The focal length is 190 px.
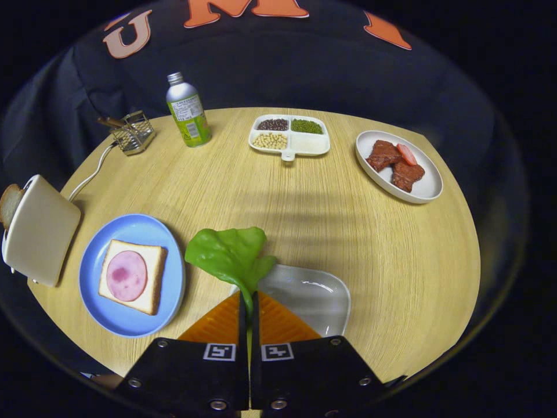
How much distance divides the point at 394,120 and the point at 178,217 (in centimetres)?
67.6

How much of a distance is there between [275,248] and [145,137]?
0.463 metres

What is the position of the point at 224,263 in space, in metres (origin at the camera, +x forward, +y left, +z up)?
(0.141, 0.042, -0.050)

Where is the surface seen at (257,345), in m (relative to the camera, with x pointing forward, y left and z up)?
(0.070, 0.007, -0.076)

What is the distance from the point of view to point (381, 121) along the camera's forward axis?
48.9 cm

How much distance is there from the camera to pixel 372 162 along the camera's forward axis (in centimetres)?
29.8

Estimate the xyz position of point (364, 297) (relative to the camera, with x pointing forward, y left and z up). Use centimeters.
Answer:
(19.3, -11.0, -12.1)

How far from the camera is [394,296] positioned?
0.623 feet

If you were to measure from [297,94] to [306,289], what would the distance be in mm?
573

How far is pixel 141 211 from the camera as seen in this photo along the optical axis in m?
0.273

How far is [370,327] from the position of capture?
16.8 cm

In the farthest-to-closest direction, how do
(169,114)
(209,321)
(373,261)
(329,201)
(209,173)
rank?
(169,114) → (209,173) → (329,201) → (373,261) → (209,321)

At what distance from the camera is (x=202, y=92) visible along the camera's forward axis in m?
0.503

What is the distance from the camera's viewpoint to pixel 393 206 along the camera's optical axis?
27.1 cm

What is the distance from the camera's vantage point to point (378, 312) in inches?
7.08

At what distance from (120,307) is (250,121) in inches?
20.09

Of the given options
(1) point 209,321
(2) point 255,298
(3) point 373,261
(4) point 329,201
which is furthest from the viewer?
(4) point 329,201

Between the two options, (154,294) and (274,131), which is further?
(274,131)

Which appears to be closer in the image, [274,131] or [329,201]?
[329,201]

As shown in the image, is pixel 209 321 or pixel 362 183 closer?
pixel 209 321

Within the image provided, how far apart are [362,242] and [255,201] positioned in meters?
0.168

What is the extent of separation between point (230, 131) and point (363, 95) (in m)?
0.416

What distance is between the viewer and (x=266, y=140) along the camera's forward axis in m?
0.346
